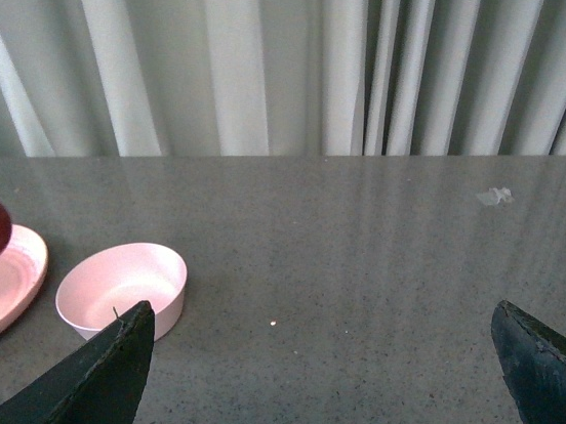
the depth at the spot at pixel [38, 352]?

Estimated at 0.365 meters.

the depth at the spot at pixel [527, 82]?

Estimated at 0.637 meters.

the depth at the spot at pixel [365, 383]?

Estimated at 0.332 meters.

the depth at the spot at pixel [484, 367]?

Estimated at 0.343 meters.

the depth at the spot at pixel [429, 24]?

Estimated at 0.572 meters.

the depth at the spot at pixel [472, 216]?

Estimated at 0.547 meters.

